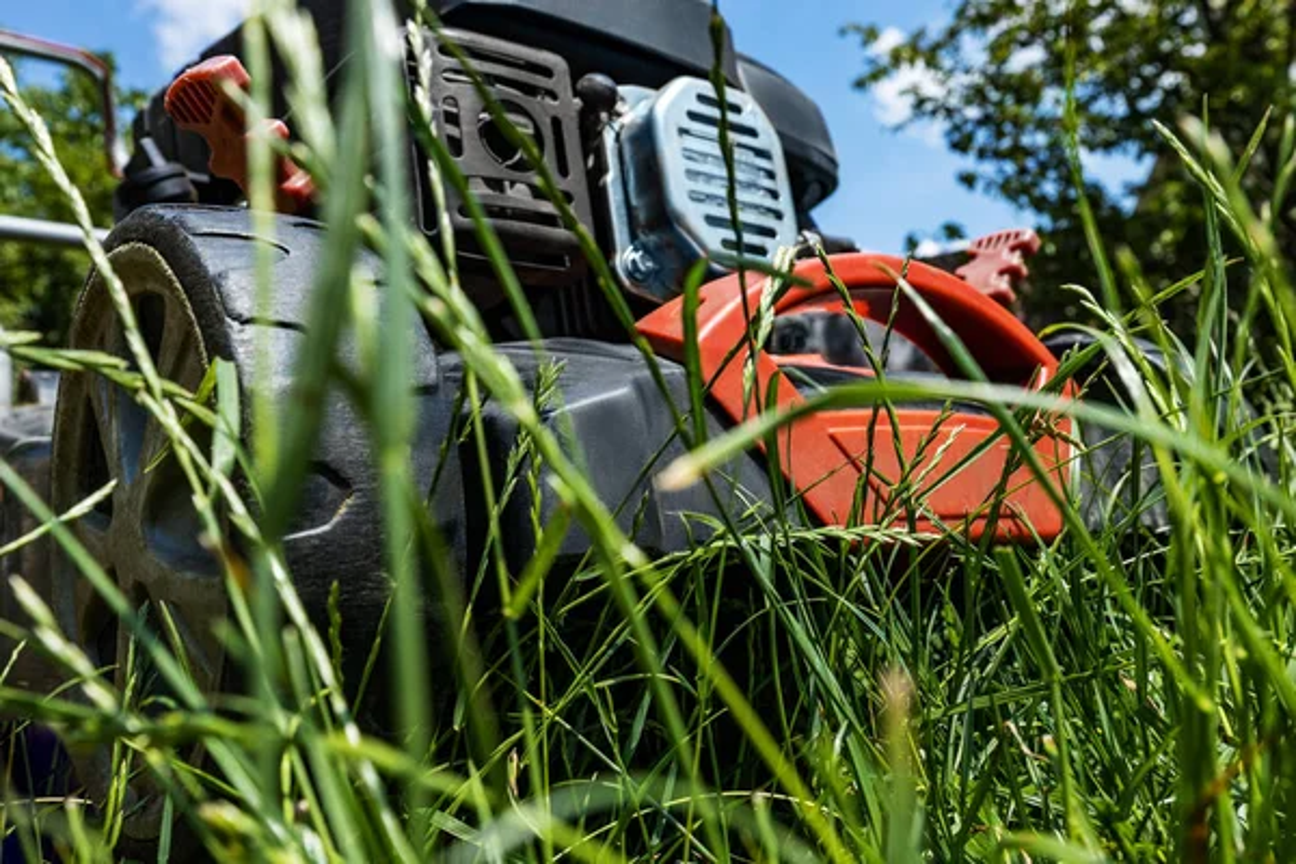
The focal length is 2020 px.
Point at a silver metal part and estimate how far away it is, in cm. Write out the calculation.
Position in the image: (692, 186)
Edges: (675, 294), (698, 78)
Size in the image = √((698 - 675)² + (294 - 78)²) = 217 px
Real size ≈ 10.1 cm
Depth = focal length · real size / size in the image = 2020 · 10.1 / 217 = 94.0 cm
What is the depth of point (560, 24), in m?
0.96
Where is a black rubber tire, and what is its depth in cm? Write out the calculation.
Position in the image: (344, 433)
Edges: (195, 206), (357, 679)
Size in the image = √((357 - 195)² + (679 - 206)²) = 500 px
Real size ≈ 16.9 cm
Depth = focal length · real size / size in the image = 2020 · 16.9 / 500 = 68.3 cm
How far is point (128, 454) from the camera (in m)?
0.74
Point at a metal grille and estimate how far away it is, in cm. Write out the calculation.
Position in the image: (713, 176)
Edges: (677, 81), (765, 258)
Size in the image = √((765 - 677)² + (258 - 81)²) = 198 px
Real size ≈ 9.4 cm
Depth = focal length · real size / size in the image = 2020 · 9.4 / 198 = 95.9 cm
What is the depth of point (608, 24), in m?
0.99
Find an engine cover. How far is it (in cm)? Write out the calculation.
Position in the image: (506, 163)
Edges: (487, 37), (528, 286)
Size in the image = √((528 - 487)² + (286 - 37)²) = 252 px
Real size ≈ 11.1 cm
Depth = focal length · real size / size in the image = 2020 · 11.1 / 252 = 89.0 cm
